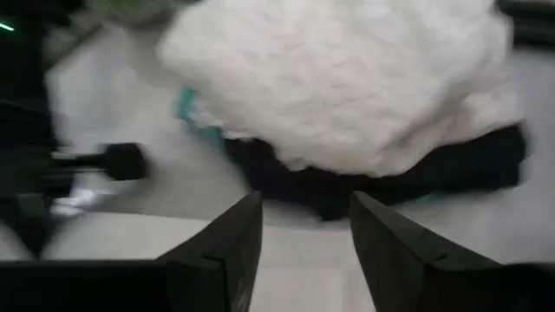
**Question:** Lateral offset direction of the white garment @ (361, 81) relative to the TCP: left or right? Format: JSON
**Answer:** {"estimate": "right"}

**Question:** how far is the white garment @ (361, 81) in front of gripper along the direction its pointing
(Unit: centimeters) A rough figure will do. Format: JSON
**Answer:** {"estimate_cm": 6}

